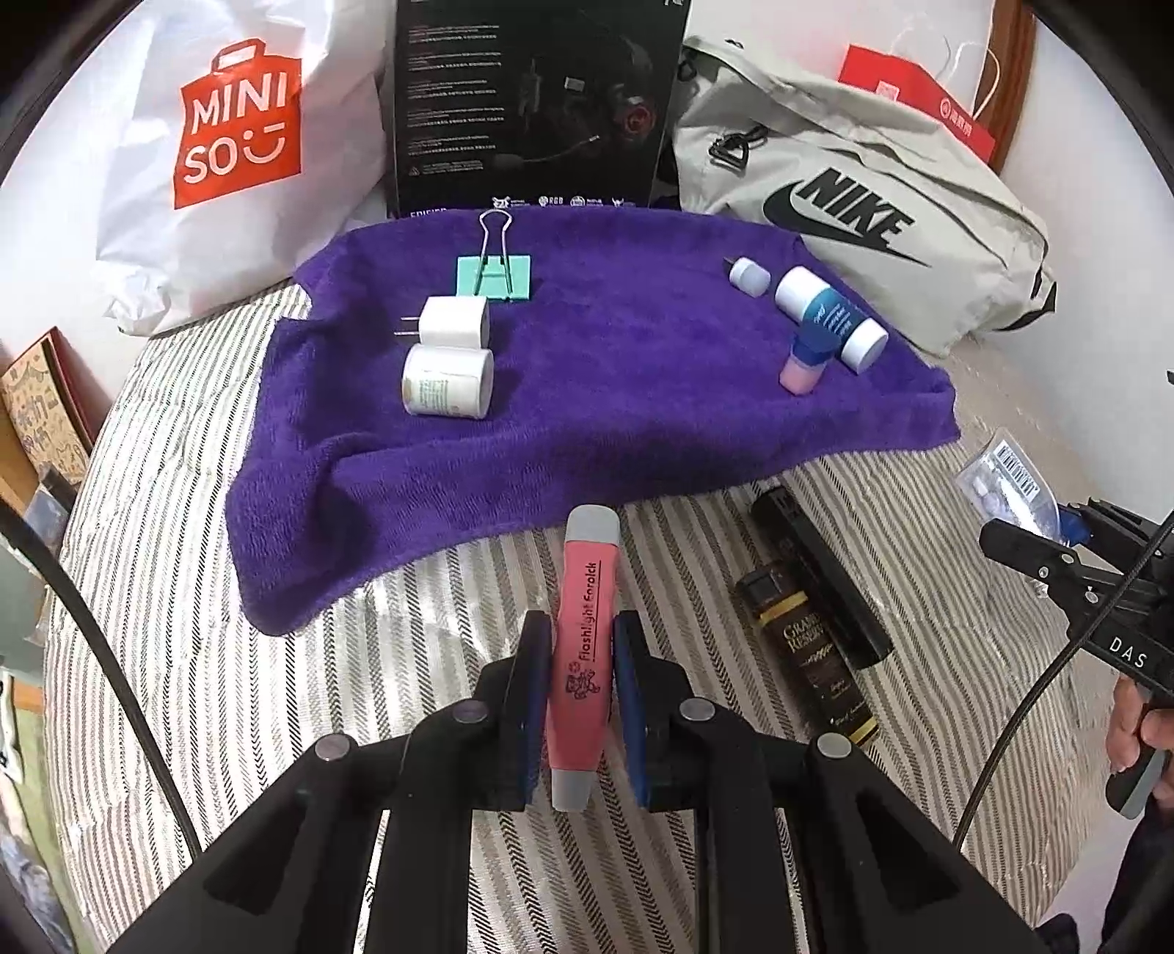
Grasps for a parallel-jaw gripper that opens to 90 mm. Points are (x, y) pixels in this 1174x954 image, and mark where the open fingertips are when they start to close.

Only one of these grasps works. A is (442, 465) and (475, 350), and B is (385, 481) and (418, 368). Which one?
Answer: A

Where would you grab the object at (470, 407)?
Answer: [[461, 446], [498, 367]]

